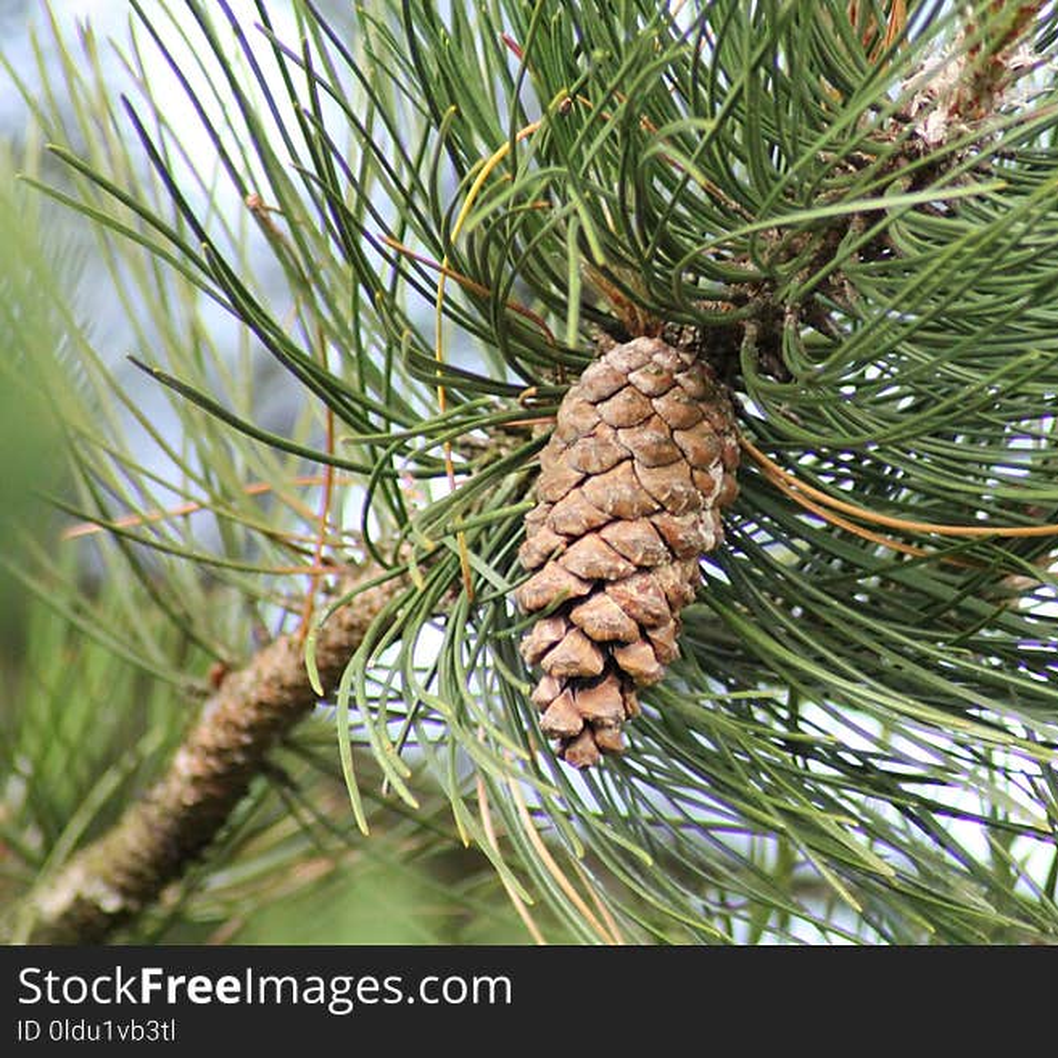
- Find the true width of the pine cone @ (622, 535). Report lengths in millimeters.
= 32
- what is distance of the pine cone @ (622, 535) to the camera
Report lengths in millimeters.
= 393
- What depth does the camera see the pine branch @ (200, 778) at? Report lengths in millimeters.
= 486
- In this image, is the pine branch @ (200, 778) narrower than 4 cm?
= yes
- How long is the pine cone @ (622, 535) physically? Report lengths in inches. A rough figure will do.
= 3
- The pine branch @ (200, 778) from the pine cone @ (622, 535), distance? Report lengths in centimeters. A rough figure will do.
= 14
